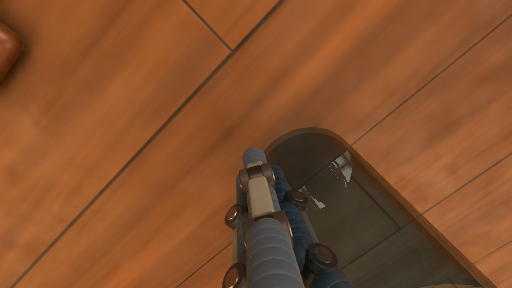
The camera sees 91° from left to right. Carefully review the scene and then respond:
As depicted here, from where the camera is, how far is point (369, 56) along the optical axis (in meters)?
0.181

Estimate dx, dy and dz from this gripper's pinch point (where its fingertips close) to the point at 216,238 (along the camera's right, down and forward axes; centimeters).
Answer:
(-4.0, 6.7, 6.5)

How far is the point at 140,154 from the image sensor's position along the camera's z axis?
19.5cm

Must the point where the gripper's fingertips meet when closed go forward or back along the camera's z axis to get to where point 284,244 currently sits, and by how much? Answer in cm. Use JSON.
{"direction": "back", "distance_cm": 9.5}

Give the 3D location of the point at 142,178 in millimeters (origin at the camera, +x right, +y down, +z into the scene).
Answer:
(-93, 28, 204)

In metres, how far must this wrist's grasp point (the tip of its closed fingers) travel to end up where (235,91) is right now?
0.064

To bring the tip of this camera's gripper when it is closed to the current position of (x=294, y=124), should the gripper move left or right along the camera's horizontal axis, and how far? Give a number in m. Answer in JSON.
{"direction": "right", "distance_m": 0.028}

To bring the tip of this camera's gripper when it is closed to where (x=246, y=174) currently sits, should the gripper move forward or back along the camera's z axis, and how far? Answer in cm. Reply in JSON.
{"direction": "back", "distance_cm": 3.9}

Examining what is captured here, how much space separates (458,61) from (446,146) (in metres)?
0.073

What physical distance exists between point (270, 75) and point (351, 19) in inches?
2.56

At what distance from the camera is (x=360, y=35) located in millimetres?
174

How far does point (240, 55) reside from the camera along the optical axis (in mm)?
172

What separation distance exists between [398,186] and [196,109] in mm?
195

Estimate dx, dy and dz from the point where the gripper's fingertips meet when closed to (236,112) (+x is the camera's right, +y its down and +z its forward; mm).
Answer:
(-17, -47, 14)

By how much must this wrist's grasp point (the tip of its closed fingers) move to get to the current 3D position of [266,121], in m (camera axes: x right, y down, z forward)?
(0.006, -0.040, 0.019)

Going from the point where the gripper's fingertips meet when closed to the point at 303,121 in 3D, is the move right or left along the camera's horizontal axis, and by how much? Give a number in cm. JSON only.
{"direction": "right", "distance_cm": 3.5}

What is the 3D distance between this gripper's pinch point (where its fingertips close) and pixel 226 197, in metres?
0.059

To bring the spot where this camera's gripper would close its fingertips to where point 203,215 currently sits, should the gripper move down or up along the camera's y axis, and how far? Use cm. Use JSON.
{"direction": "down", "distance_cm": 4.2}

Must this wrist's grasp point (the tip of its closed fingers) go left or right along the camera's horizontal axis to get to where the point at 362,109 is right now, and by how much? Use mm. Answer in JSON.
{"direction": "right", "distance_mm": 82}

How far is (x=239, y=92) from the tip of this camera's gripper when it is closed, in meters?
0.063
